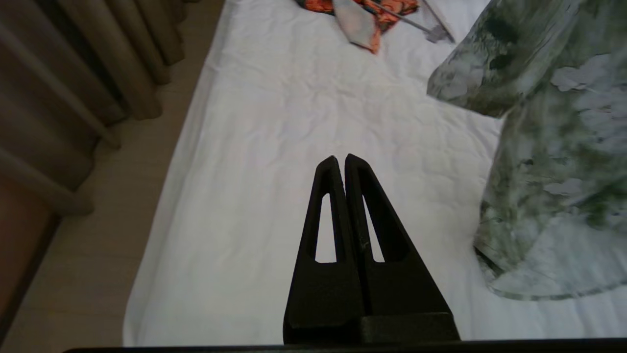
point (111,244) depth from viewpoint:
1.2 m
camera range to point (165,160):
1.4 m
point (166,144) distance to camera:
1.4 m
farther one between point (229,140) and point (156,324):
Point (229,140)
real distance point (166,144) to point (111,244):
0.5 m
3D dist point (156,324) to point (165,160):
1.0 m
